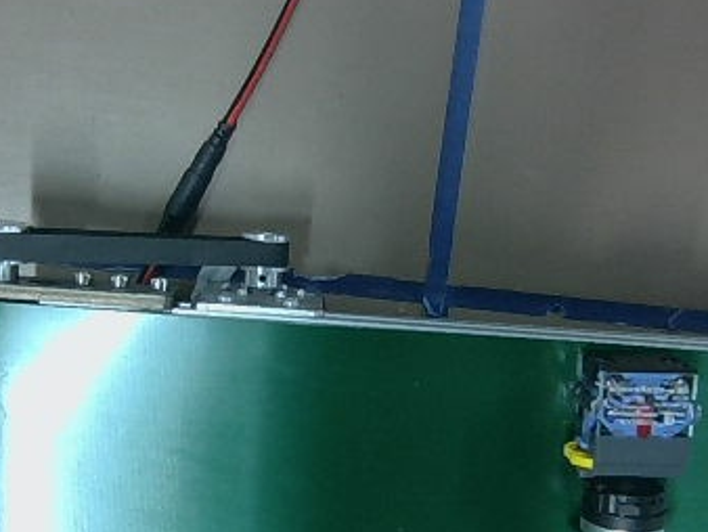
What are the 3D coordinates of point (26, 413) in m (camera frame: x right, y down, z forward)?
(-0.124, 0.055, 0.356)

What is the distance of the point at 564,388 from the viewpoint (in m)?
0.367

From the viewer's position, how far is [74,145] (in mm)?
415

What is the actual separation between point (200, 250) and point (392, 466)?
0.111 m

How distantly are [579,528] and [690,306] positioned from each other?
0.398 ft

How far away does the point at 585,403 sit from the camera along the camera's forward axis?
0.357m

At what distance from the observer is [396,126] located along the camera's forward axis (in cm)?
42.2

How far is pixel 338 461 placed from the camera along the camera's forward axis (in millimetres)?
365

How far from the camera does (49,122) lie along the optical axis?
41.3 centimetres

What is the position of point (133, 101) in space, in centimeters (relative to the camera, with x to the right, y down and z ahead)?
(-9.4, -7.0, 41.4)

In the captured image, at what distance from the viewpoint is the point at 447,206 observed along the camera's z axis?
0.427 m

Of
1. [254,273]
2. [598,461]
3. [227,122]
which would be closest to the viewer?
[598,461]

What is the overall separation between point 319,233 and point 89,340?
11.7 cm

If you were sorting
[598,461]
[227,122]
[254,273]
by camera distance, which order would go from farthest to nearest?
[227,122] → [254,273] → [598,461]

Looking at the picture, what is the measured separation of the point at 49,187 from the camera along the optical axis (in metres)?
0.417

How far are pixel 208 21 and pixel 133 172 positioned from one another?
71 mm

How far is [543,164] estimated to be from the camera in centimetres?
42.7

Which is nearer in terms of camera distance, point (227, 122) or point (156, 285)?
point (156, 285)

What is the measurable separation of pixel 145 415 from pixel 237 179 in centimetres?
11.6

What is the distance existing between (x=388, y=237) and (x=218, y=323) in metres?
0.102

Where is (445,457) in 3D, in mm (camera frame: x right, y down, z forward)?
(35, 73, 367)

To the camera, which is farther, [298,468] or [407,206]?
[407,206]
